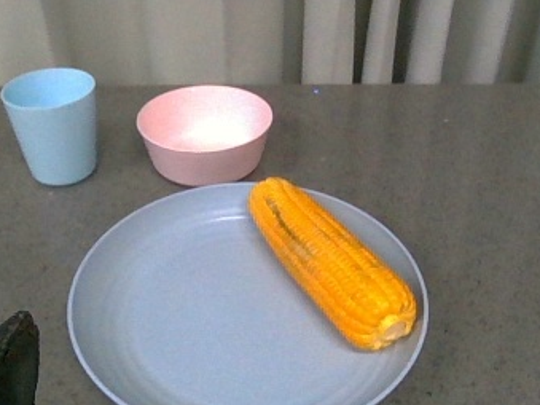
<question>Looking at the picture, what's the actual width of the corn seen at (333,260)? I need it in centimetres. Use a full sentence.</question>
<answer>The corn seen at (333,260) has a width of 4.7 cm.</answer>
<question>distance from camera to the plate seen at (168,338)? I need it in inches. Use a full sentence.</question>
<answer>The plate seen at (168,338) sits 15.8 in from the camera.</answer>
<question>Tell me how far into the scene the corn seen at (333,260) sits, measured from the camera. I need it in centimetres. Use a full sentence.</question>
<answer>From the lens, the corn seen at (333,260) is about 39.9 cm away.</answer>
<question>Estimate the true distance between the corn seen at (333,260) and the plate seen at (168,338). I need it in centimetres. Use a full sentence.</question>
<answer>The plate seen at (168,338) lies at a distance from the corn seen at (333,260) of about 11.5 cm.</answer>
